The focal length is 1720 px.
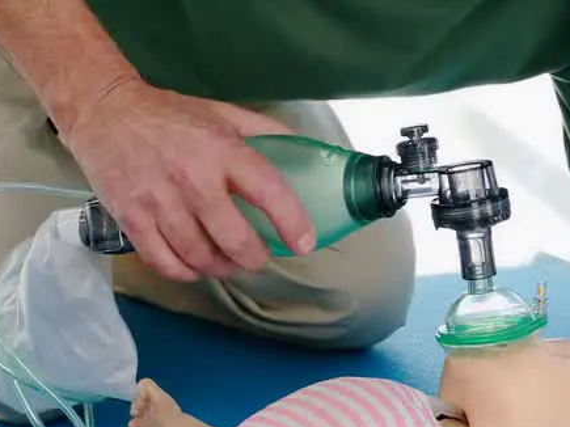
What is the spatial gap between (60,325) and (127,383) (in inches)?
3.4

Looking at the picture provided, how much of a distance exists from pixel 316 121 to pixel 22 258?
2.12ft

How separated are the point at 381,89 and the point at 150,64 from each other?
0.25 m

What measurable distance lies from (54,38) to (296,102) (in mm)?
757

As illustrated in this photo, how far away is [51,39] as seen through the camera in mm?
1389

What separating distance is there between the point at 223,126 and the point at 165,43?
1.78 ft

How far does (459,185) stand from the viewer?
4.39 feet

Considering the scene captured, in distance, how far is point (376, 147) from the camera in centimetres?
323

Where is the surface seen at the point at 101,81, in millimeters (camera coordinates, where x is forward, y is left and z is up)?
(1345, 144, 103)

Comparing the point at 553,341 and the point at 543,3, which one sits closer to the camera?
the point at 553,341

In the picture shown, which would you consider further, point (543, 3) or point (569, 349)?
point (543, 3)

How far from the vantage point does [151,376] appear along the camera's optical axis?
77.1 inches

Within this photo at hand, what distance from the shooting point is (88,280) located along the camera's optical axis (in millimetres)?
1519

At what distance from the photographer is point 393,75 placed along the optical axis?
1.76 meters

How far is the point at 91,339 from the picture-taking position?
1548mm

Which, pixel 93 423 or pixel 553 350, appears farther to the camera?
pixel 93 423

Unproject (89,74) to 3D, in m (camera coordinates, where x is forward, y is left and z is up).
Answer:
(1.36, 0.15, 0.11)

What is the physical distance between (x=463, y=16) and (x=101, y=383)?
511 mm

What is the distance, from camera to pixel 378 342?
6.83ft

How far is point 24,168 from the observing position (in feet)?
6.23

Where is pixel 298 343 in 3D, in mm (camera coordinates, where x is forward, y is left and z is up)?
(2072, -16, -156)
